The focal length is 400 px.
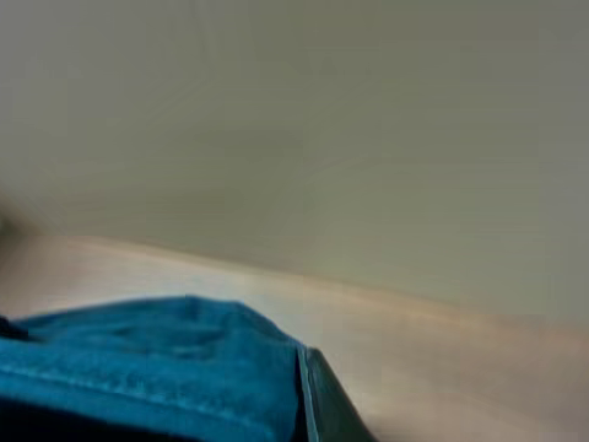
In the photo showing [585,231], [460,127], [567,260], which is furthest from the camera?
[567,260]

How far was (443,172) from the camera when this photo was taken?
1.200ft

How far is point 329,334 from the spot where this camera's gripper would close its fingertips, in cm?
49.3

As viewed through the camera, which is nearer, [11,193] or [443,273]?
[443,273]

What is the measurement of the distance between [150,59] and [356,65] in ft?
0.646

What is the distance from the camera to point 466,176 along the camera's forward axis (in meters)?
0.361

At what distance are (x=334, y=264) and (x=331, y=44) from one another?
33.5cm

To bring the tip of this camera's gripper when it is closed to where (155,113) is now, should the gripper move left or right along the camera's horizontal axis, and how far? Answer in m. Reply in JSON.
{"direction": "left", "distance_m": 0.152}

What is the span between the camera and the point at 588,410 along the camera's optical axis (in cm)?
44.3

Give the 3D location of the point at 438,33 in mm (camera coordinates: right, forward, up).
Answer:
(96, 261, 124)

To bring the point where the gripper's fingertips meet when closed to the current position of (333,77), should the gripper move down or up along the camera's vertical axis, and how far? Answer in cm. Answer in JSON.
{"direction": "up", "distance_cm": 14.9}

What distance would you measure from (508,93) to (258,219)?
33.7 cm

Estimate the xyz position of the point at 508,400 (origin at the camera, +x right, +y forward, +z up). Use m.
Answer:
(0.255, 0.467, -0.214)

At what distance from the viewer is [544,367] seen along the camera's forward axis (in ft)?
1.578

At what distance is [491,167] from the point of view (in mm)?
343

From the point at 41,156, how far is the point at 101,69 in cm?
27.6

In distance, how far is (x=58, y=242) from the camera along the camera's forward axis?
0.818 meters

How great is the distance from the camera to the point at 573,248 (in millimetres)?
391

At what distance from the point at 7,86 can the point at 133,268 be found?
355 millimetres

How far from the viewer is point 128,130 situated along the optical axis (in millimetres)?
477

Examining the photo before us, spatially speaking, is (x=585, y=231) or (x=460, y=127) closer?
(x=460, y=127)

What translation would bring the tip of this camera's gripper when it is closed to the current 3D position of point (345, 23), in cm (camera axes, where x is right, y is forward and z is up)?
(3.5, 18.3, 17.3)

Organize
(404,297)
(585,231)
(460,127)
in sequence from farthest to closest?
(404,297) > (585,231) > (460,127)

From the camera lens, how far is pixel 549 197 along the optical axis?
34.9 centimetres

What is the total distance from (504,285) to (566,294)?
2.53 inches

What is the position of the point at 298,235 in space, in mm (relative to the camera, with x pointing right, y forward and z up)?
(6, 535, -19)

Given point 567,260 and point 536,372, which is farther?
point 536,372
